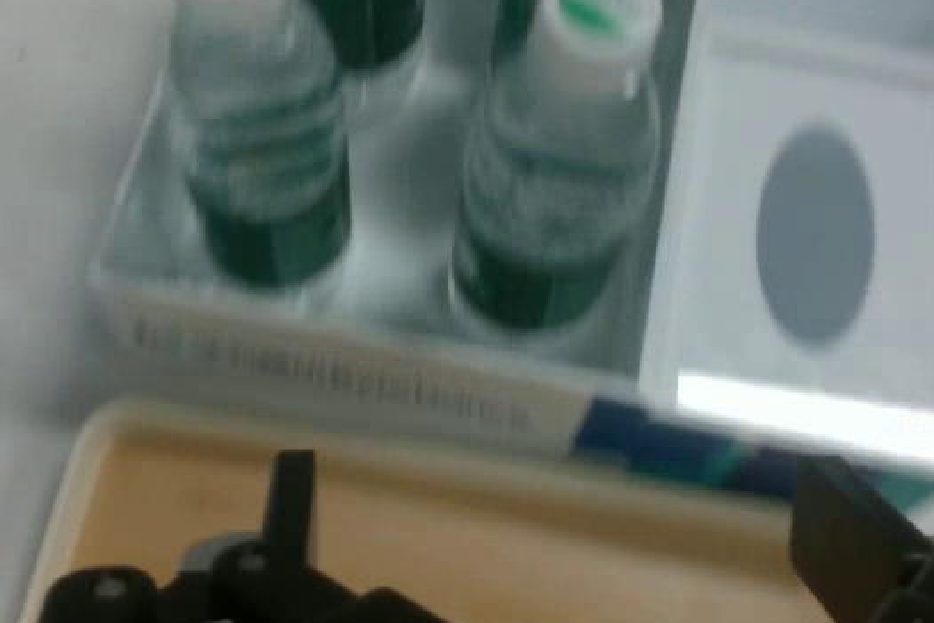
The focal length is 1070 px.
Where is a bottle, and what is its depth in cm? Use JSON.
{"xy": [561, 152], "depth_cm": 31.0}
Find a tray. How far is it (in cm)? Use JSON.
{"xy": [538, 558], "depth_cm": 40.7}
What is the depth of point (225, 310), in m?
0.371
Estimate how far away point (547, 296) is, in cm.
37.5
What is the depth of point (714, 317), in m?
0.368
